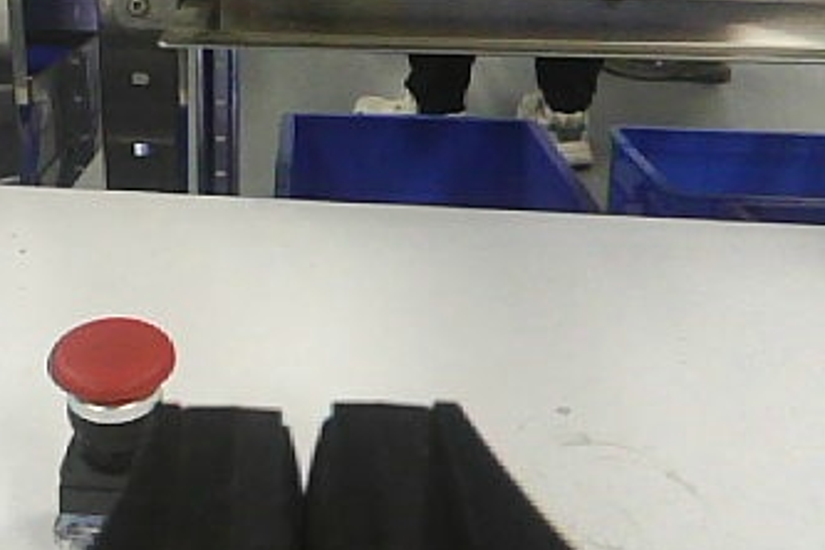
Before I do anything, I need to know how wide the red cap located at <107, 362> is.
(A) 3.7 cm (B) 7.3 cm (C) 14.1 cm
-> (A)
